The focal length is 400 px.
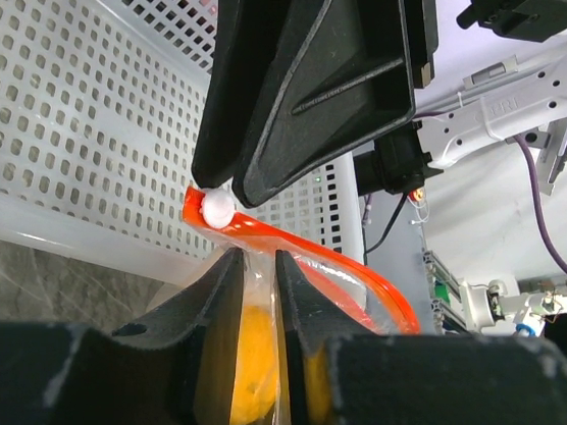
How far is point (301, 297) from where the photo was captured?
96mm

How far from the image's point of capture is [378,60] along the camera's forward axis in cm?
15.2

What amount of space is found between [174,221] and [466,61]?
73.6 centimetres

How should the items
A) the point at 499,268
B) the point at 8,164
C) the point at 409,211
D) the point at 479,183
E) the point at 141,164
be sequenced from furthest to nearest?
the point at 499,268 → the point at 479,183 → the point at 409,211 → the point at 141,164 → the point at 8,164

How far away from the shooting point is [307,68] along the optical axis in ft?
0.45

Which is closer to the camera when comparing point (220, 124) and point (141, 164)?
point (220, 124)

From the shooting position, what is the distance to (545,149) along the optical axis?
2.488 ft

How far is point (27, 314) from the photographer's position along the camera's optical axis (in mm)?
207

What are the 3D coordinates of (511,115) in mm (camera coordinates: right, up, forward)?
(261, 111, 458)

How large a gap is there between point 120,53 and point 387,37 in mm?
232

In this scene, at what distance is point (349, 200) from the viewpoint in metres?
0.36

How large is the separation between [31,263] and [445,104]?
32.62 inches

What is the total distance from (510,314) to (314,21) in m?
1.16

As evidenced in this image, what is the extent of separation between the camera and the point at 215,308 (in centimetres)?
8.8

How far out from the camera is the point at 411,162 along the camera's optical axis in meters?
0.53

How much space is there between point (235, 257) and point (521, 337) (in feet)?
0.34

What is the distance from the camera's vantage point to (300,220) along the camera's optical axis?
36.9 centimetres

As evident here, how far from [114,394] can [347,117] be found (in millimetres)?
139

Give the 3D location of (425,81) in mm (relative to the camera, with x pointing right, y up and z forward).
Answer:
(58, 54, 163)

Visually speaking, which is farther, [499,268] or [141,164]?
[499,268]

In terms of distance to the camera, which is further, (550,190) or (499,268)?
(499,268)

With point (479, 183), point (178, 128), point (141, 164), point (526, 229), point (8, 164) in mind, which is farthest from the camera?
point (526, 229)

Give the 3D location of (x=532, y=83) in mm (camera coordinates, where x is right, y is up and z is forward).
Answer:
(276, 144, 443)
